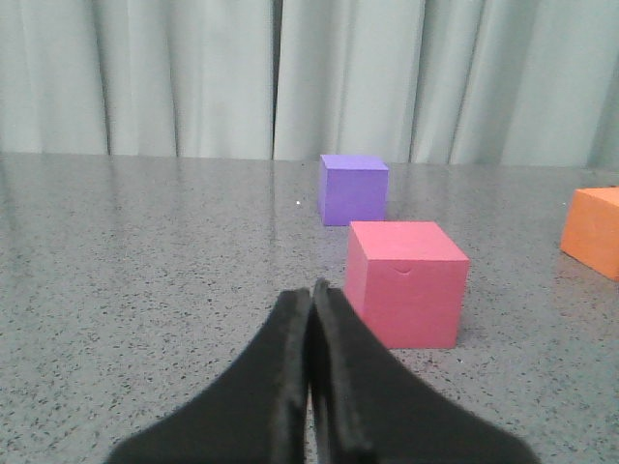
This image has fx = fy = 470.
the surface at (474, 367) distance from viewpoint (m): 0.276
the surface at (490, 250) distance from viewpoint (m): 0.434
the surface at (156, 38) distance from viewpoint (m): 0.660
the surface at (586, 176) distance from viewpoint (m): 0.699
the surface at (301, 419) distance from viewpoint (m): 0.080
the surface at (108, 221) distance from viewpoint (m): 0.464
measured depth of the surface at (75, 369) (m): 0.262
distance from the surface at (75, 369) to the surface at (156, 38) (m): 0.521
